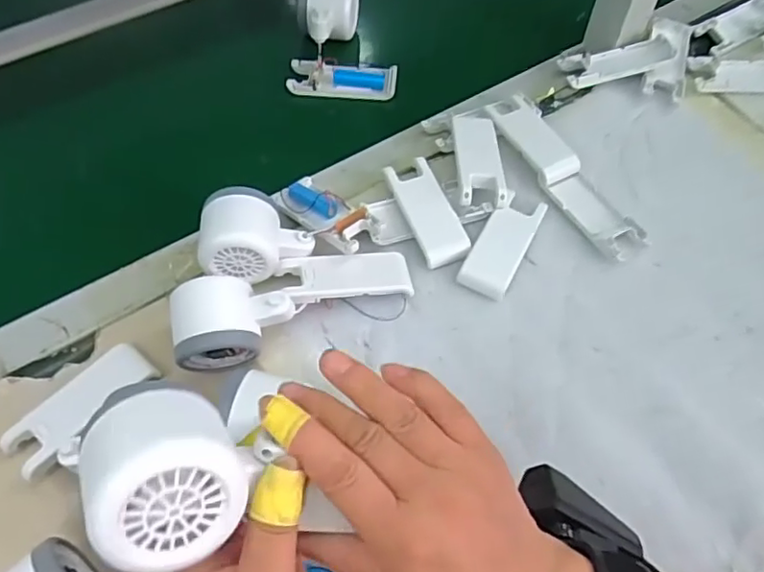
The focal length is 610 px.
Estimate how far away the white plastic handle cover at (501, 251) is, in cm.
49.5
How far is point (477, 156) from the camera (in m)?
0.519
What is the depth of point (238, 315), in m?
0.425
